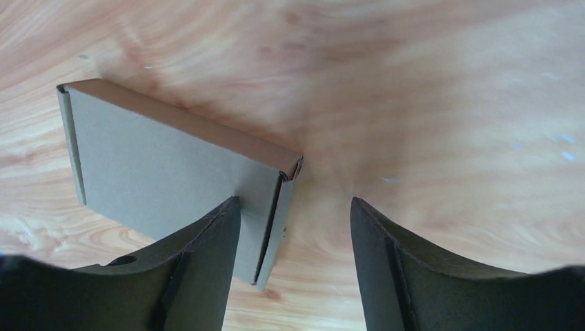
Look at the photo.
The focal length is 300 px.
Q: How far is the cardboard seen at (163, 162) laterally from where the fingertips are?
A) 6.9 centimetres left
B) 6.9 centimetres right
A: A) 6.9 centimetres left
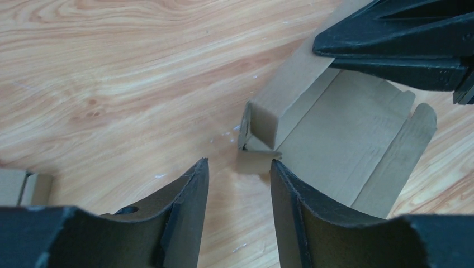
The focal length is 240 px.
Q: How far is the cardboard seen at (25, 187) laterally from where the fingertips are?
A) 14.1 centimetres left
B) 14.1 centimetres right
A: A) 14.1 centimetres left
